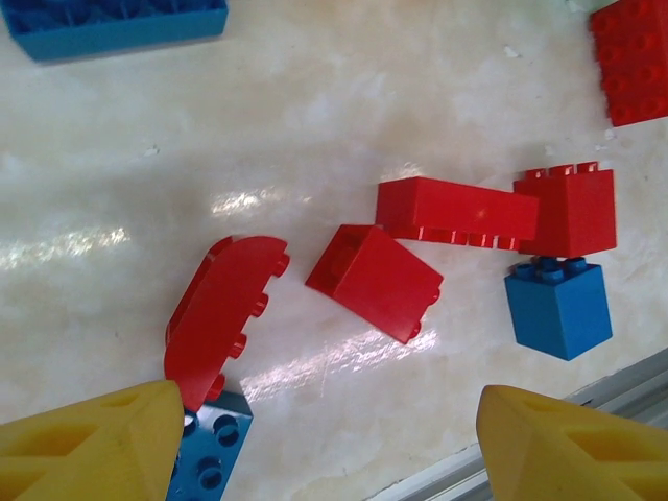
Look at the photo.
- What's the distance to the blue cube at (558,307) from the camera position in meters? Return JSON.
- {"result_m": 0.188}
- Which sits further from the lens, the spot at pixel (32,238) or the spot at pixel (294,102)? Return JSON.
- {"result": "spot at pixel (294,102)"}
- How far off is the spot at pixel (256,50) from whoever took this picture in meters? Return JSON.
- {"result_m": 0.162}
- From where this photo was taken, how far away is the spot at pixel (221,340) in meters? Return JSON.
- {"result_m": 0.135}
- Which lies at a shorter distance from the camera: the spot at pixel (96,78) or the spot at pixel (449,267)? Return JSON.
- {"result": "spot at pixel (96,78)"}
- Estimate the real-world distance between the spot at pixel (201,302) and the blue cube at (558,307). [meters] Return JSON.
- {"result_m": 0.158}
